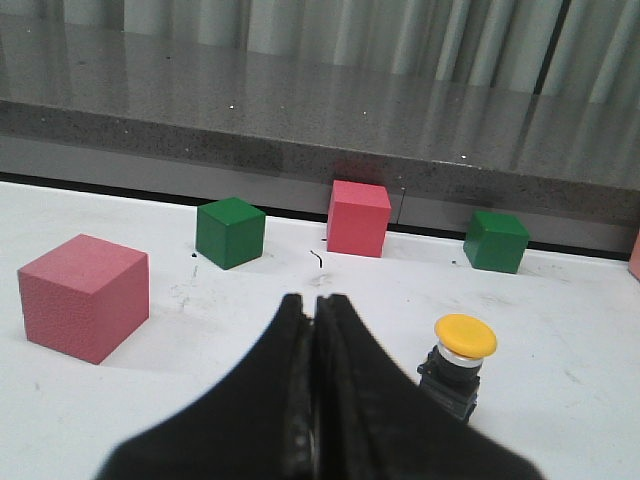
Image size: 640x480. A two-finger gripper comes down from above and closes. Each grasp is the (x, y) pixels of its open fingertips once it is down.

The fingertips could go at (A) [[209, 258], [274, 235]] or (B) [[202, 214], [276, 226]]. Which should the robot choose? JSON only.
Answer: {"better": "A", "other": "slips"}

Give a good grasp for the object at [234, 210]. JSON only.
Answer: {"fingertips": [[190, 231], [270, 244]]}

